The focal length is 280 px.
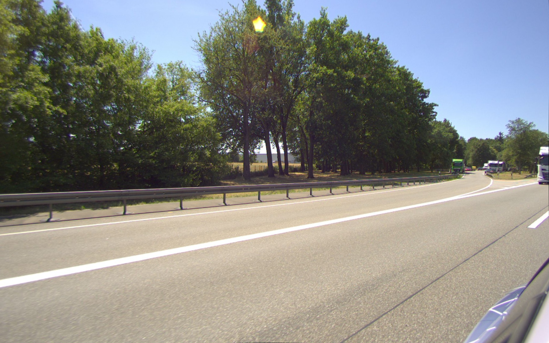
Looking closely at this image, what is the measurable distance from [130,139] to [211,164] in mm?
8359

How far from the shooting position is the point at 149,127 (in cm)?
1870

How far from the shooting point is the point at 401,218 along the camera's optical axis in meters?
8.53

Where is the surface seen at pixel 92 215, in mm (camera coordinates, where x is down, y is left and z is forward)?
(1435, 5651, 8989)

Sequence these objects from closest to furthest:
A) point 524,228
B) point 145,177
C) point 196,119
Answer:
point 524,228, point 145,177, point 196,119

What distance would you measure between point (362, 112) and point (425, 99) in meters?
27.2

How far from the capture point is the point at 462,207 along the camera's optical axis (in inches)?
423

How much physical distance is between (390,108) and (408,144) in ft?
24.8

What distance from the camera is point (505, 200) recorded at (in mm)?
13119

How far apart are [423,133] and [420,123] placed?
684cm

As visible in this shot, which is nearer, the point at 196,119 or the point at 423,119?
the point at 196,119

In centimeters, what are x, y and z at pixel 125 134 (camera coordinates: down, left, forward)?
(-168, 749, 1461)

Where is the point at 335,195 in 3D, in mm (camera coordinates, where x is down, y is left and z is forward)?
(1453, -3603, 15802)

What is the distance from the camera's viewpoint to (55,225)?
729 cm

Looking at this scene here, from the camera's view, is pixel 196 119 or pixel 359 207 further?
pixel 196 119

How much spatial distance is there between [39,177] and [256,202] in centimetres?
930

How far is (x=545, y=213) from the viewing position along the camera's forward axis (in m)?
9.44

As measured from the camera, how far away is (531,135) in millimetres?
73510

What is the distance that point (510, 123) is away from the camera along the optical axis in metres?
76.1

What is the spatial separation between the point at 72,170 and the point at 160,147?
4.14 meters

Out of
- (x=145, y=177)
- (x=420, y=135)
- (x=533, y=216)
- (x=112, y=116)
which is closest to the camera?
(x=533, y=216)

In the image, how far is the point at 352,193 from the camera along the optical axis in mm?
17308

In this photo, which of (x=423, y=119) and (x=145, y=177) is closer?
(x=145, y=177)
